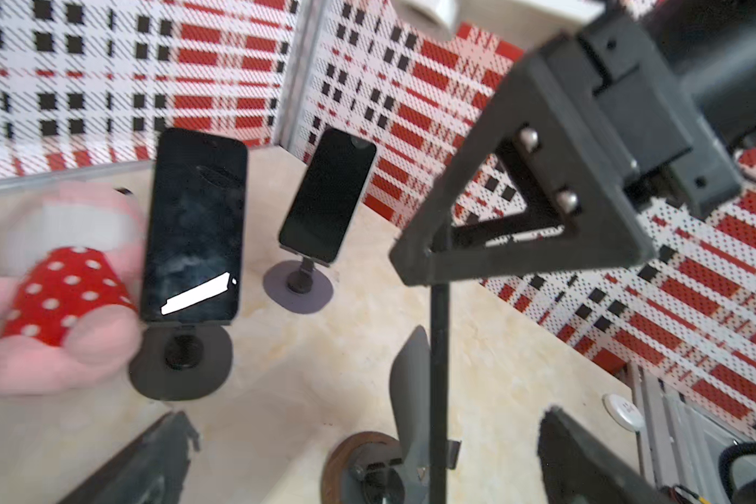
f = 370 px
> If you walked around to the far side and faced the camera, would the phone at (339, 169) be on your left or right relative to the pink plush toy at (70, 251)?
left
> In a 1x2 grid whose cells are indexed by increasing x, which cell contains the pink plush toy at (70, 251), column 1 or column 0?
column 0
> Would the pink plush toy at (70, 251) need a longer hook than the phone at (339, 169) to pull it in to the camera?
no
